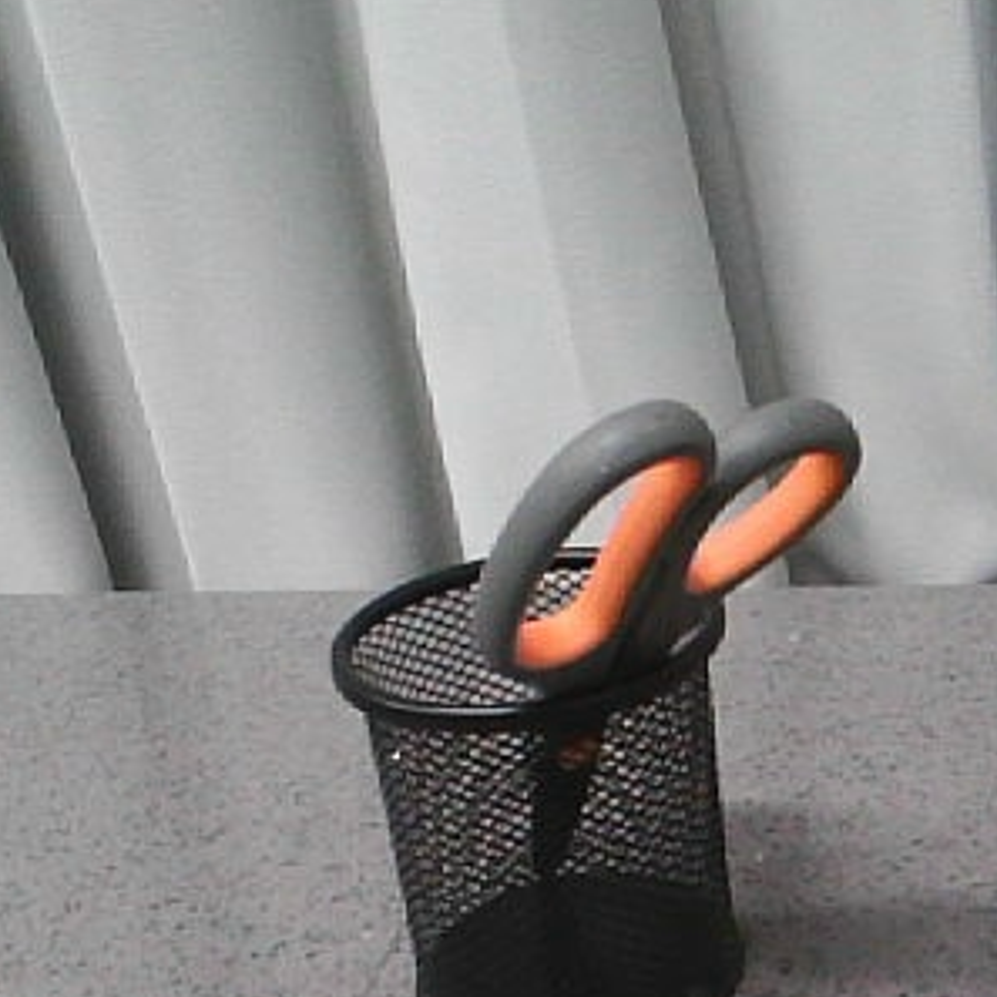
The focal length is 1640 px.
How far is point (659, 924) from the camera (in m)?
0.382
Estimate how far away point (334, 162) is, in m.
0.622
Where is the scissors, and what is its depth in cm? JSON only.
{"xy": [666, 558], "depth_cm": 31.0}
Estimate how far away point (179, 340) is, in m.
0.636
